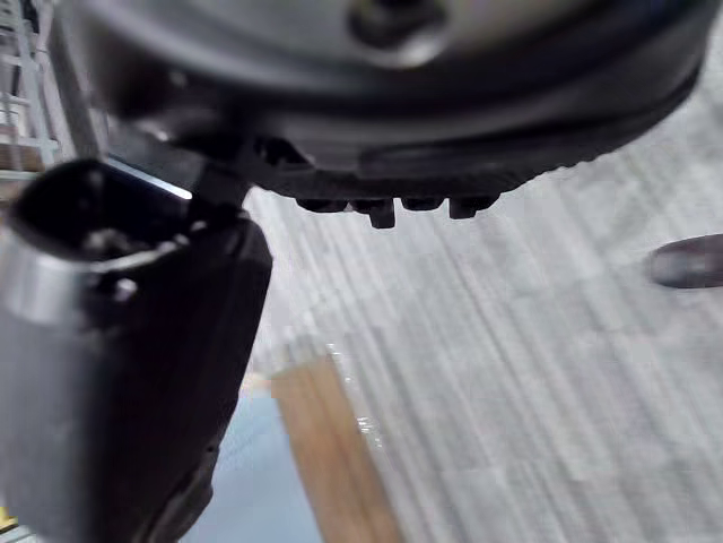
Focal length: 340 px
the surface at (350,518) depth estimate: 0.848 m
the surface at (697,445) depth estimate: 0.503 m
the surface at (558,294) depth estimate: 0.582 m
the surface at (597,432) depth estimate: 0.587 m
the surface at (519,50) depth estimate: 0.042 m
the surface at (707,225) depth estimate: 0.452 m
estimated 3D distance, the surface at (558,294) to the surface at (350,518): 0.723 m
the surface at (569,386) camera range: 0.599 m
